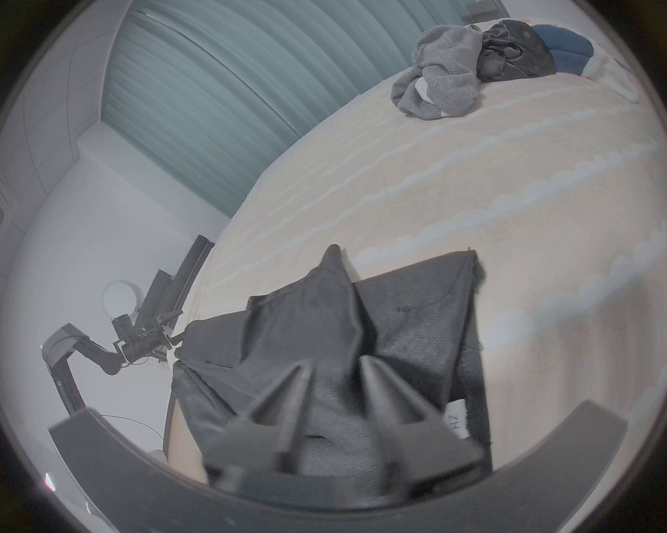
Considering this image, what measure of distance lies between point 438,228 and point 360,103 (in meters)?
0.810

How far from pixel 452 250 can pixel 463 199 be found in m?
0.048

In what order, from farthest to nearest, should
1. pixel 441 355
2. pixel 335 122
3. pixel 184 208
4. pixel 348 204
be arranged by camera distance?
pixel 184 208 → pixel 335 122 → pixel 348 204 → pixel 441 355

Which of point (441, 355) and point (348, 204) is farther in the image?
point (348, 204)

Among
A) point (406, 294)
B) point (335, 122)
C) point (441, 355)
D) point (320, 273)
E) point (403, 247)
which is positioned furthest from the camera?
point (335, 122)

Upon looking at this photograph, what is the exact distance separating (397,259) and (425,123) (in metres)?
0.229

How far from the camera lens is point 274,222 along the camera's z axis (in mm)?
359

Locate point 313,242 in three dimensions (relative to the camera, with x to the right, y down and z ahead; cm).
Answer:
(-2.4, -3.1, 21.9)

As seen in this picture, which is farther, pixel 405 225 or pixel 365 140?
pixel 365 140

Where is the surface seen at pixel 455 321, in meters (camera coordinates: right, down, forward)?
(0.063, 0.028, 0.080)

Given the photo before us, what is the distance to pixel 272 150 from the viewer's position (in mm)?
1457

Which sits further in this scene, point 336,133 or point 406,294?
point 336,133

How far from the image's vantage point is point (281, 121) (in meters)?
1.212

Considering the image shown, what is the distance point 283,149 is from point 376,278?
5.790ft

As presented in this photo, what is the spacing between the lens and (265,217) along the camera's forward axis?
43.1 centimetres

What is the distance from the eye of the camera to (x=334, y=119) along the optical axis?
70.3cm

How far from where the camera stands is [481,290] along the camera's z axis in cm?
8.4

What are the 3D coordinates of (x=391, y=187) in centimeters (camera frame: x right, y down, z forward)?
(6.2, -8.5, 17.8)

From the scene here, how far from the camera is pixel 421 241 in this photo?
4.93 inches

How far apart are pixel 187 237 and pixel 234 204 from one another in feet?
2.480

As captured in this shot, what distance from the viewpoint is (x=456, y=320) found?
0.262ft

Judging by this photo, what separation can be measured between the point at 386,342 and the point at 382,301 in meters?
0.027

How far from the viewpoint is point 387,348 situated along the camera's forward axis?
9.8 cm
